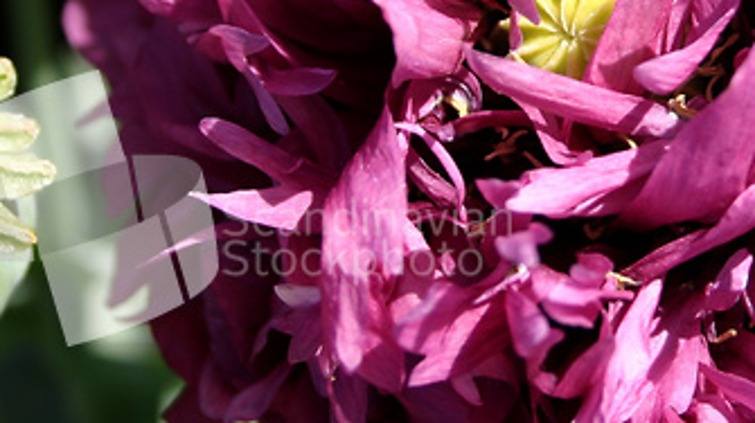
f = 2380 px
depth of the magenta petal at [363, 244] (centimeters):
19.6
